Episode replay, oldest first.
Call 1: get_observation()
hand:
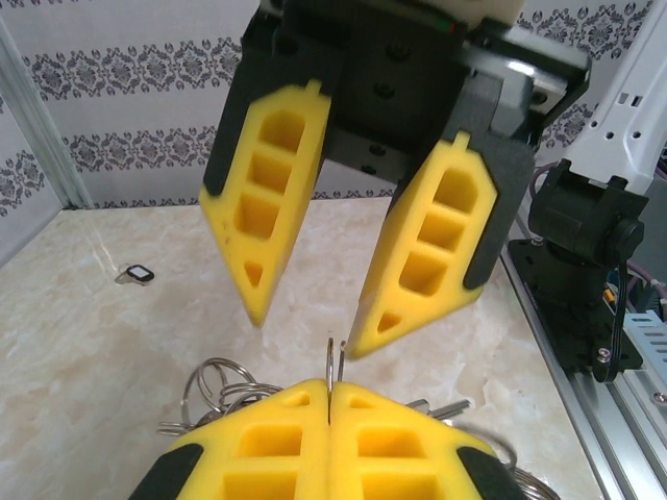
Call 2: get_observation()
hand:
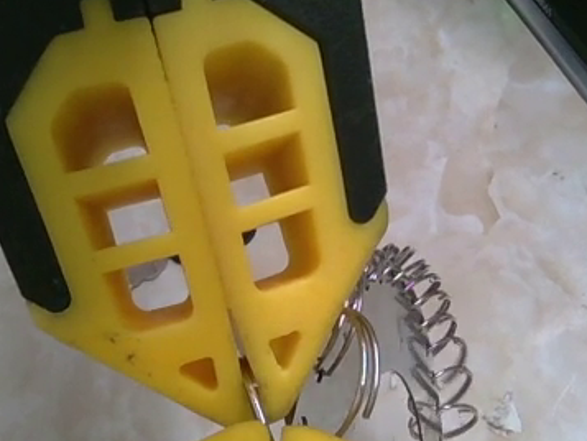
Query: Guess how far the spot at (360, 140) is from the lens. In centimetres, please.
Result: 8.8
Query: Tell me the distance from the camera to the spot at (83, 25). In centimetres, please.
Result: 7.5
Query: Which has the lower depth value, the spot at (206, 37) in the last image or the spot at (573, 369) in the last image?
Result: spot at (206, 37) in the last image
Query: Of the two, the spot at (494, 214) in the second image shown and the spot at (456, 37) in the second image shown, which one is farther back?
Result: spot at (456, 37) in the second image shown
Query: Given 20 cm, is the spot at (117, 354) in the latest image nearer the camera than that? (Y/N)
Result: Y
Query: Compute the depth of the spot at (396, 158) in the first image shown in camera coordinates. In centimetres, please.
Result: 15.1
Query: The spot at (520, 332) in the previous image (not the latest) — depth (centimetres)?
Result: 41.8
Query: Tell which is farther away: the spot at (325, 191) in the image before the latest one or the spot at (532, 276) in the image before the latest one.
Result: spot at (325, 191) in the image before the latest one
